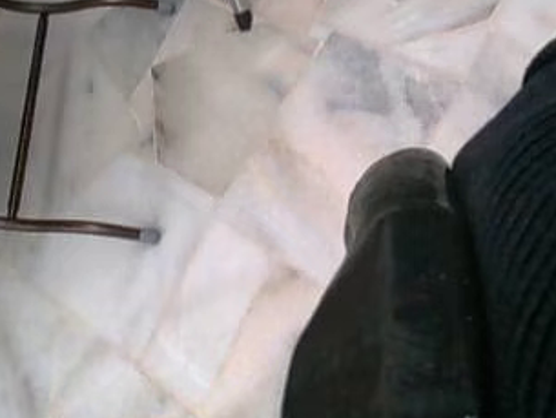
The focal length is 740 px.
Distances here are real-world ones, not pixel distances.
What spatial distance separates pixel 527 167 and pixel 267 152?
107.4cm

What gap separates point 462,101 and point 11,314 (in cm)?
81.6

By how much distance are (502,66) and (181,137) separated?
53.4cm

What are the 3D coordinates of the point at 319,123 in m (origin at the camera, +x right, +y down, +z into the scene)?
(0.064, -0.128, 1.103)

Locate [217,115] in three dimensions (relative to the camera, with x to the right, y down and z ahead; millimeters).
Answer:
(-94, -150, 1211)

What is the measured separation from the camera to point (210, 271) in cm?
111.8

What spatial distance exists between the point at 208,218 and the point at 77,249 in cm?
25.7

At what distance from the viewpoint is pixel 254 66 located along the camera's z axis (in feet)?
3.959

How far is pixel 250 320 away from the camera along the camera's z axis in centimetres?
105.7

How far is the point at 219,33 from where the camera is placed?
4.170 ft

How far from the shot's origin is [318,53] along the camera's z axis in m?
1.148

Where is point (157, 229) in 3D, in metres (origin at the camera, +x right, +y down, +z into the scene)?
(-0.184, 0.030, 1.197)

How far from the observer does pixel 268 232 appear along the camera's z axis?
108.8cm

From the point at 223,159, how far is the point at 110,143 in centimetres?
24.8

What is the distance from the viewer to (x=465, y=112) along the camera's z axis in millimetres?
985

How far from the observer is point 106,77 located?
1378 mm

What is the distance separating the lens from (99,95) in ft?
4.491

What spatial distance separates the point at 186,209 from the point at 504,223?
1.129 m
